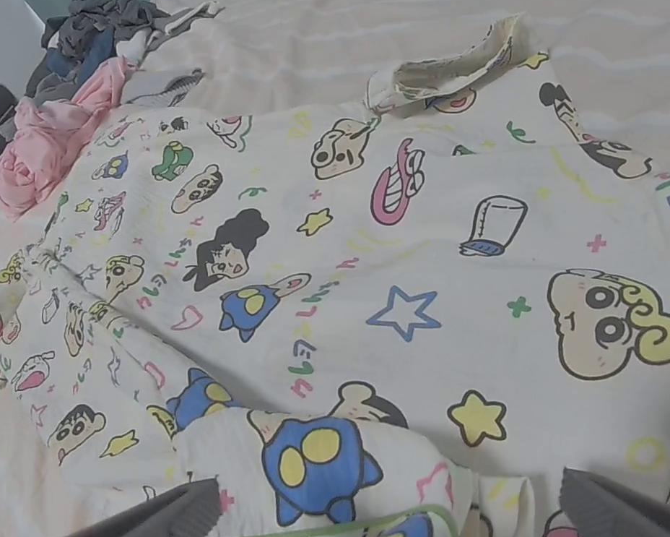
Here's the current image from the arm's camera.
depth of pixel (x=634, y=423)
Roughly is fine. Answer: About 9 centimeters.
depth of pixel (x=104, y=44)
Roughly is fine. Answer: About 67 centimeters.
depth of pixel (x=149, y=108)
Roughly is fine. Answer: About 48 centimeters.
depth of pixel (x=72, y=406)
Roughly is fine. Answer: About 22 centimeters.
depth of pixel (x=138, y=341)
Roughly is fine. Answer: About 19 centimeters.
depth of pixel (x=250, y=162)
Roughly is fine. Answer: About 29 centimeters.
